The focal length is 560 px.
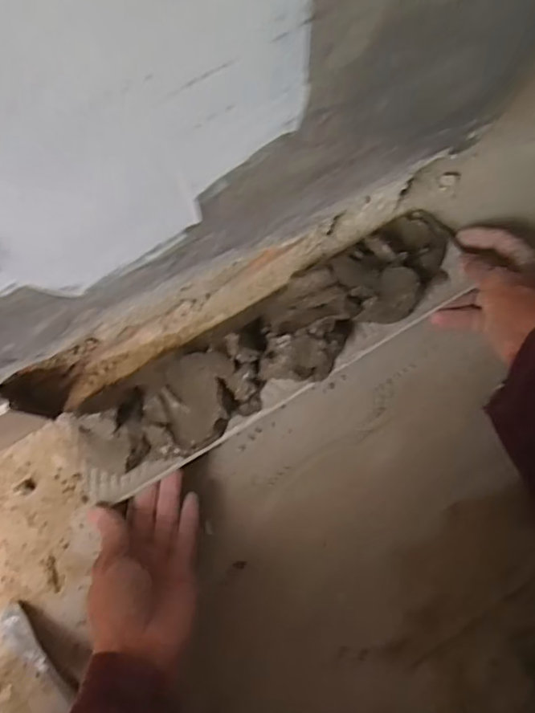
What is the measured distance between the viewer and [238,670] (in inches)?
18.68

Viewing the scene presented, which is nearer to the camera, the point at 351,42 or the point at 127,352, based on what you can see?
the point at 351,42

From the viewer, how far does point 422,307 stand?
1.601ft

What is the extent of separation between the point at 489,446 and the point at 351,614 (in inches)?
7.47

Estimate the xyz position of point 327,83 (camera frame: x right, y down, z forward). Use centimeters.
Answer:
(2.3, -10.4, 21.5)

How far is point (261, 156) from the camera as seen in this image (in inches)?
9.51

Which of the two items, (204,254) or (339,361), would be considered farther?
(339,361)

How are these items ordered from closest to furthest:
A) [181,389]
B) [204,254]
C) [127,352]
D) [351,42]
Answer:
[351,42] → [204,254] → [181,389] → [127,352]

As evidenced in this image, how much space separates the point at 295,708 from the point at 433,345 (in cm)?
33.5

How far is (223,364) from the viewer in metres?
0.45

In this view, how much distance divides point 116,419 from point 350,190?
241 mm

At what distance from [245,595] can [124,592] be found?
12.9 cm

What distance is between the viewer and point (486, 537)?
0.49m

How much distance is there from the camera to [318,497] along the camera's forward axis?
50.0cm

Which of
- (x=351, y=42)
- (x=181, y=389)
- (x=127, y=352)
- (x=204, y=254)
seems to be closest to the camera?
(x=351, y=42)

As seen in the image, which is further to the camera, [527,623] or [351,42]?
[527,623]

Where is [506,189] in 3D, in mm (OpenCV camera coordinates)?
(236, -165, 556)

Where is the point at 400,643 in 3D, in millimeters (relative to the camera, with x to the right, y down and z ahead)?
(114, 247, 482)

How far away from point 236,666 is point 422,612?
0.17 meters

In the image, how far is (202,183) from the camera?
0.772 ft

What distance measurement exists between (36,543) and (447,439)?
366 millimetres

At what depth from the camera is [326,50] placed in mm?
194

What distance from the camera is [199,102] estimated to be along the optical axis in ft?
0.59
